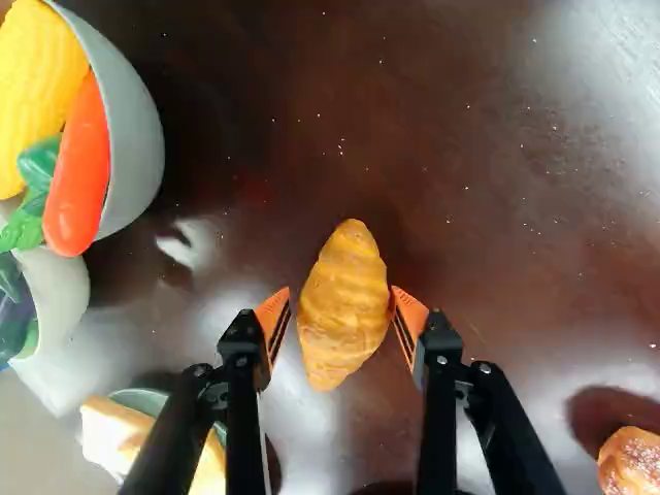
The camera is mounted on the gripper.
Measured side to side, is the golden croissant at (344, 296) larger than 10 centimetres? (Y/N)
N
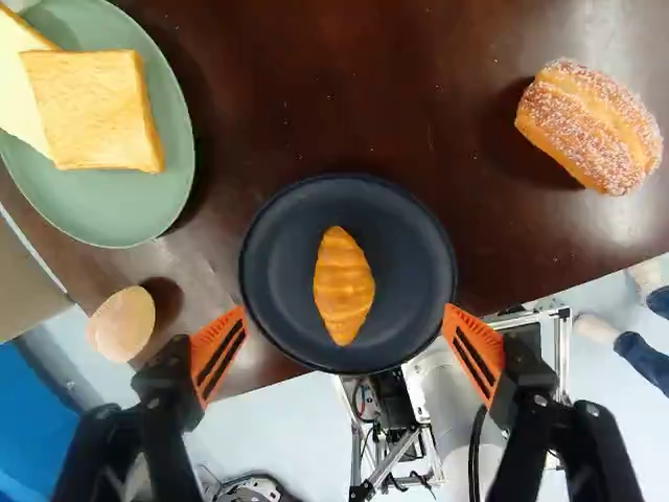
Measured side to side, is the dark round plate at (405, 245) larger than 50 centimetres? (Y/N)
N
